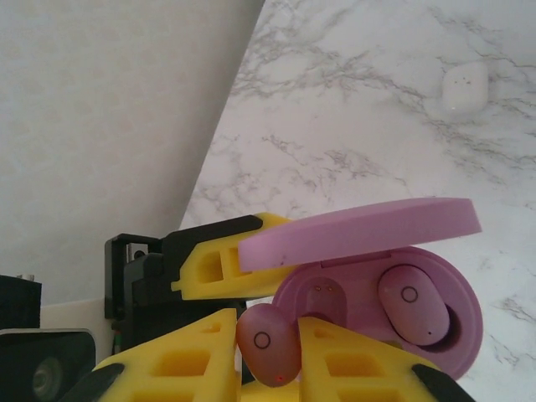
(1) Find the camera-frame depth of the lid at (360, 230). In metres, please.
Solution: 0.066m
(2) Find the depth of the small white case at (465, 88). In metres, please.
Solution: 0.359m
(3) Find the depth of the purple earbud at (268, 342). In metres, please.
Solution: 0.080m
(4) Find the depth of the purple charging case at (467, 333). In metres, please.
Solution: 0.085m
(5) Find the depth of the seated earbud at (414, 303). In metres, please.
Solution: 0.086m
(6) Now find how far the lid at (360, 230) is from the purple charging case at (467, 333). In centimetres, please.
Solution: 4.8cm
